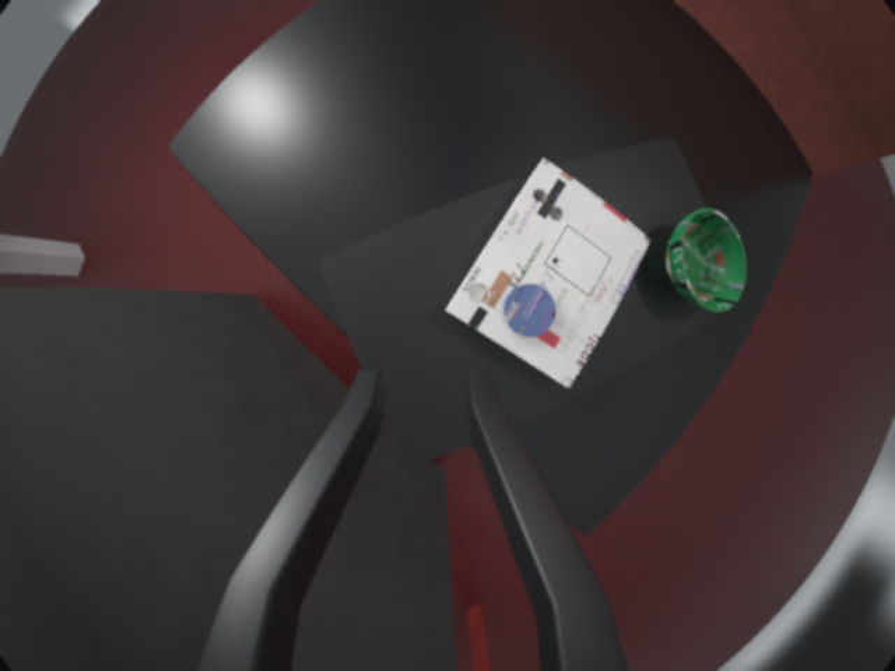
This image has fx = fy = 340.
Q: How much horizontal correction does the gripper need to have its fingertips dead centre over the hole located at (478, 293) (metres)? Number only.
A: 0.063
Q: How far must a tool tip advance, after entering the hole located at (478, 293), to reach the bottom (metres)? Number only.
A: 0.006
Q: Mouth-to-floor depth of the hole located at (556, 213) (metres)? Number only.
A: 0.020
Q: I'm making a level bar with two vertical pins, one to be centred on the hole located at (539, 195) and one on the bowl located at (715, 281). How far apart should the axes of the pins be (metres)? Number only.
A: 0.239
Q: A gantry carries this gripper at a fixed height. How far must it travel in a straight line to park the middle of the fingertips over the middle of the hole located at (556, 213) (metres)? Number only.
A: 0.184
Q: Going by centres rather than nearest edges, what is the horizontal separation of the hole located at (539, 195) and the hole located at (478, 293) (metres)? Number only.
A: 0.126
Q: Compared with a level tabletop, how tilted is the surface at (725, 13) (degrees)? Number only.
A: 90
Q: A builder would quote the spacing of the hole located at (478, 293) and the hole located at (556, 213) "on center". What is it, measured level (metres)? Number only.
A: 0.122
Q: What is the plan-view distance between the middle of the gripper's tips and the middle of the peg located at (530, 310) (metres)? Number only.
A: 0.102
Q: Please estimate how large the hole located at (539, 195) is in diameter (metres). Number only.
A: 0.016
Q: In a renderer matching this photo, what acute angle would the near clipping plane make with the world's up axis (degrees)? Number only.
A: 85
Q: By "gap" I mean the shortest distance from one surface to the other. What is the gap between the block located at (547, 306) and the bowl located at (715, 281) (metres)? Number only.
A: 0.032
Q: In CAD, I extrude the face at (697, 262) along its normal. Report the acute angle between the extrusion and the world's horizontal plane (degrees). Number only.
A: 89
